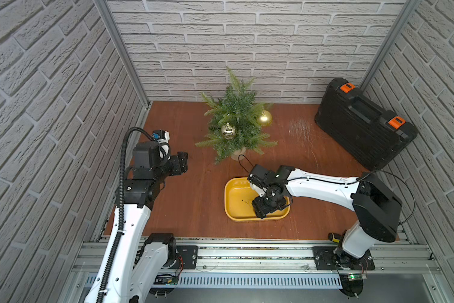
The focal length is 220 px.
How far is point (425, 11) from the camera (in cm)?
79.2
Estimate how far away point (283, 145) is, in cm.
106.0
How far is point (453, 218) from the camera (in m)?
0.688
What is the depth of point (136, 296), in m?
0.463
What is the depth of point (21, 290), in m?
0.554
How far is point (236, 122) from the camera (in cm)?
84.0
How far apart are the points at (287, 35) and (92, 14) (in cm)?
77.5
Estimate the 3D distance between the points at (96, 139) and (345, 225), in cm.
101.4
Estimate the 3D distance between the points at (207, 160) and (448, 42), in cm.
97.2
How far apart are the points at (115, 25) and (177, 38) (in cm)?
25.0
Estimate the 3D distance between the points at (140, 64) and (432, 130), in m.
1.253
